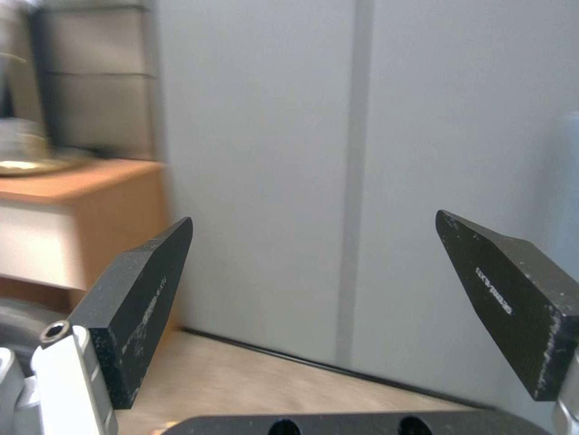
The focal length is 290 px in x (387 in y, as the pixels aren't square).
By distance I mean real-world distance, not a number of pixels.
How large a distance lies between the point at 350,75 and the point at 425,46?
0.156 meters

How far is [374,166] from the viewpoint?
2.235ft

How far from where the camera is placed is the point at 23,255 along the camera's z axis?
58.5cm

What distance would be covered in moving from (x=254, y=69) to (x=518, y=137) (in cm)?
57.9

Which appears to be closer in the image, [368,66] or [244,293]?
[368,66]

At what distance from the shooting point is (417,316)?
0.739 m

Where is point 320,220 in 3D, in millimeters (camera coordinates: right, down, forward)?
(74, 6, 745)

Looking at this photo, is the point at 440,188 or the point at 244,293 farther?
the point at 244,293

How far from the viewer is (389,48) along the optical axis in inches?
24.38

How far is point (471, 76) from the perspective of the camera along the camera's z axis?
0.592 meters

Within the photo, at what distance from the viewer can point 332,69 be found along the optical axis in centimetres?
65.7

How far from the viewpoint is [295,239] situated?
2.537 ft

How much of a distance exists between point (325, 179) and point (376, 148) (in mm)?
128

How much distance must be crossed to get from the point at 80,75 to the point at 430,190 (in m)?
0.984

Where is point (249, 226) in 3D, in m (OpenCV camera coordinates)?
(-0.114, 0.018, 0.798)

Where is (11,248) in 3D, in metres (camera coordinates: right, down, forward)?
(-0.564, 0.046, 0.585)

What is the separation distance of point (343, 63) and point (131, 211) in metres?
0.587

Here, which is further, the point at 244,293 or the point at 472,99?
the point at 244,293

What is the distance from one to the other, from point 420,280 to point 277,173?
0.403 m

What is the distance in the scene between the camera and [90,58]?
830mm

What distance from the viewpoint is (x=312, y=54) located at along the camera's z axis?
2.168 feet
